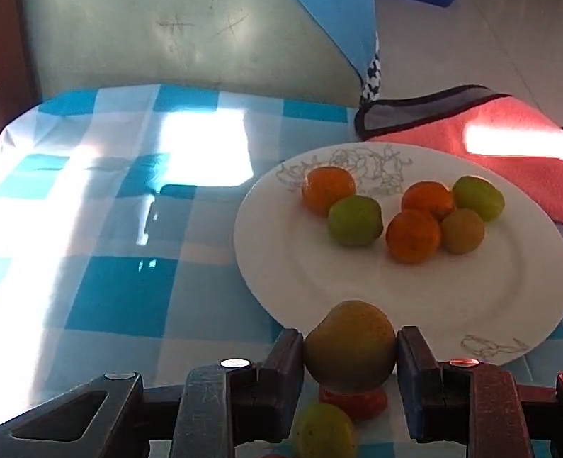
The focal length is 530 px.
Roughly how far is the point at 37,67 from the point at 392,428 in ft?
1.444

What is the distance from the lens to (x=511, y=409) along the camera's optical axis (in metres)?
0.079

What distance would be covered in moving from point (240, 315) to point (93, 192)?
155mm

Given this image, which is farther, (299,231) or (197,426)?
(299,231)

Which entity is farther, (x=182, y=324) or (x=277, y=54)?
(x=277, y=54)

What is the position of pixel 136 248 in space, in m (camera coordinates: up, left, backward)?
(-0.012, 0.090, -0.317)

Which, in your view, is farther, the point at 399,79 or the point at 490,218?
the point at 399,79

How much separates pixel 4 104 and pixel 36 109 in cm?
3.2

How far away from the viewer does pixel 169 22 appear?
1.398ft

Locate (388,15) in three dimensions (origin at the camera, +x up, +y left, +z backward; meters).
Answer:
(0.686, -0.330, -1.575)

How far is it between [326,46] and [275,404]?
1.256 feet

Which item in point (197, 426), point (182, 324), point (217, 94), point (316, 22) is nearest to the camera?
point (197, 426)

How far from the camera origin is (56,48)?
0.443m

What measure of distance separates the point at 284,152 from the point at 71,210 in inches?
6.55

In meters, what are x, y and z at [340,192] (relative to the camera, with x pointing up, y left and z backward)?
(0.022, -0.037, -0.325)

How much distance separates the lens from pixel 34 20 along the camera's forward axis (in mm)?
424

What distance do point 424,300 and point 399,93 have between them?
99.5cm

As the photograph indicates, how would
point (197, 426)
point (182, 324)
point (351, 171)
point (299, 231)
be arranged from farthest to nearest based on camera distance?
1. point (351, 171)
2. point (299, 231)
3. point (182, 324)
4. point (197, 426)

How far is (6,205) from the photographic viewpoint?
35.0 centimetres

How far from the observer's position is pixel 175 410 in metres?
0.097

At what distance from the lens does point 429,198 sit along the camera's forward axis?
1.038 ft

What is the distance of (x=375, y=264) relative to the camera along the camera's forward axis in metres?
0.306

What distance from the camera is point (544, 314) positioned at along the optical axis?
10.34 inches
